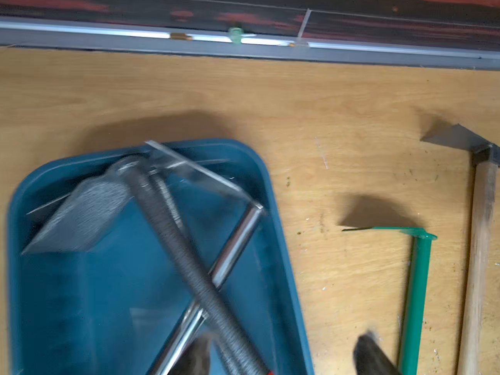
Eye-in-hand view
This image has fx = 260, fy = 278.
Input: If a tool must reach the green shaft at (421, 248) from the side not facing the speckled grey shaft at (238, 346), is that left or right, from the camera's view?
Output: right
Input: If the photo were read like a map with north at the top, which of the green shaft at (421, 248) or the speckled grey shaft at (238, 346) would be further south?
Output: the speckled grey shaft
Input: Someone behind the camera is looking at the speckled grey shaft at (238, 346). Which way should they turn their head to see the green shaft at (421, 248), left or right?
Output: right
